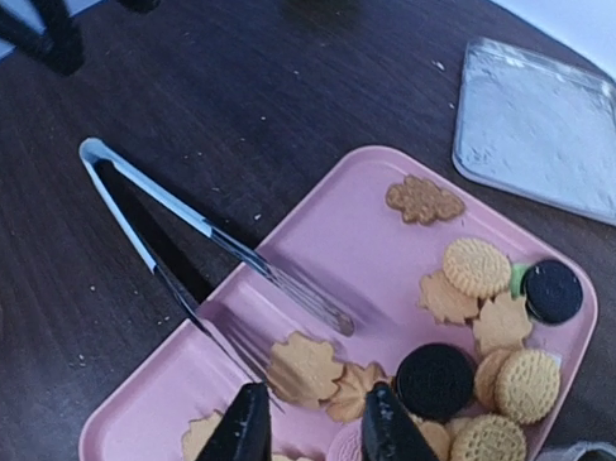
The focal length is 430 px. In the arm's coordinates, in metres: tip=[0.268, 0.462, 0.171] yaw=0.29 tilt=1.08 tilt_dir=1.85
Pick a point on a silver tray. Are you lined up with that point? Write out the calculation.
Silver tray: at (543, 135)
Where the gripper would land if lowered straight down: (309, 432)
Offset right in the picture ≈ 0.214 m
Offset up in the picture ≈ 0.227 m
Picture right, in the arm's axes = (cos(yaw), sin(yaw)) = (cos(0.29), sin(0.29)) = (0.958, 0.286)
Picture up, in the arm's axes = (-sin(yaw), cos(yaw)) = (-0.286, 0.958)
Move = offset right × picture right + offset up × picture up = 0.214 × (0.958, 0.286) + 0.227 × (-0.286, 0.958) = (0.140, 0.279) m
New position = tip + move = (0.268, 0.462) + (0.140, 0.279) = (0.408, 0.741) m
Length of the move = √(0.140² + 0.279²) = 0.312 m
Lined up (within 0.02 m)? 0.312 ≥ 0.02, so no
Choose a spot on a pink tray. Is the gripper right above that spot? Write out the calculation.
Pink tray: at (343, 234)
Where the gripper would land if lowered straight down: (309, 432)
Offset right in the picture ≈ 0.023 m
Offset up in the picture ≈ 0.130 m
Picture right, in the arm's axes = (cos(yaw), sin(yaw)) = (cos(0.29), sin(0.29)) = (0.958, 0.286)
Picture up, in the arm's axes = (-sin(yaw), cos(yaw)) = (-0.286, 0.958)
Move = offset right × picture right + offset up × picture up = 0.023 × (0.958, 0.286) + 0.130 × (-0.286, 0.958) = (-0.015, 0.131) m
New position = tip + move = (0.268, 0.462) + (-0.015, 0.131) = (0.253, 0.593) m
Length of the move = √((-0.015)² + 0.131²) = 0.132 m
Lined up (within 0.02 m)? 0.132 ≥ 0.02, so no
